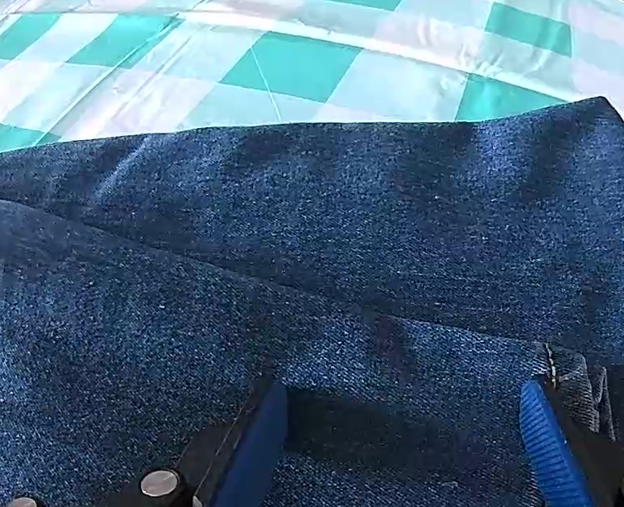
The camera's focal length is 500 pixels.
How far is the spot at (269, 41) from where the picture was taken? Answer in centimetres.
25.4

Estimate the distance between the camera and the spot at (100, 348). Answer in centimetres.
12.7

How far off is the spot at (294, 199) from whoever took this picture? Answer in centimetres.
15.7

